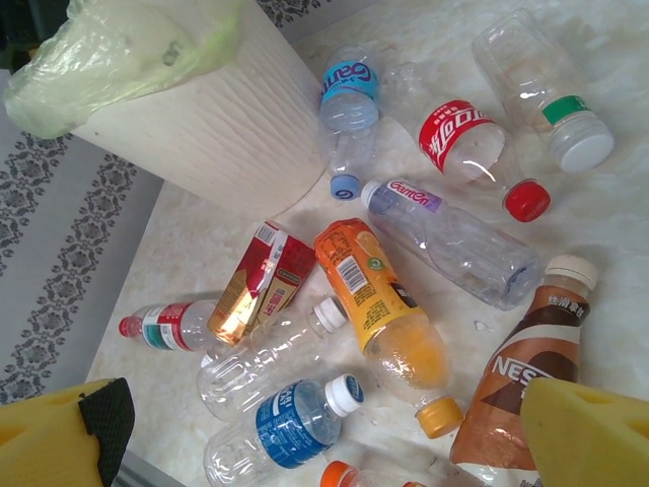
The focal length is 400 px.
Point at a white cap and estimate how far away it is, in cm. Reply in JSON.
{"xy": [346, 396], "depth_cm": 32.7}
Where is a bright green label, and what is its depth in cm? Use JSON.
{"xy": [566, 106], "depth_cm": 30.6}
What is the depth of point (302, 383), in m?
0.36
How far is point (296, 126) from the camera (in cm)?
46.6
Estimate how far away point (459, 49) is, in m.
0.46
